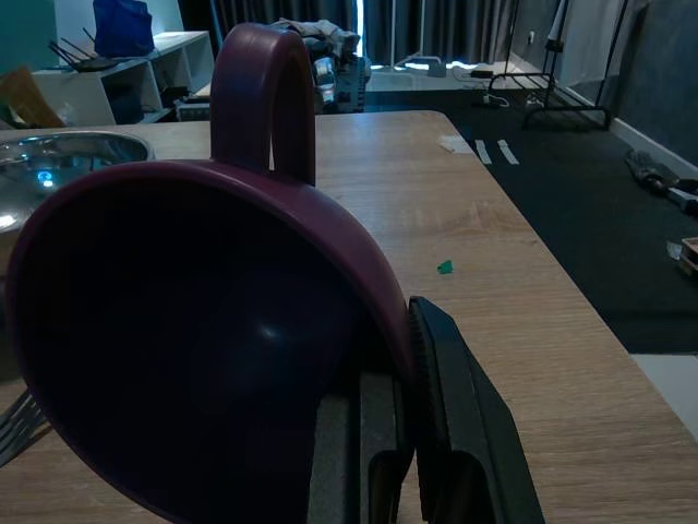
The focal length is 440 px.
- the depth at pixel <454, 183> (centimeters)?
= 38.7
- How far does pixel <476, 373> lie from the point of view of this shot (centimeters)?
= 7.6
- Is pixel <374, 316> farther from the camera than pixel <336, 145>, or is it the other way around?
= pixel <336, 145>
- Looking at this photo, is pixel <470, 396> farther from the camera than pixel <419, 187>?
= no
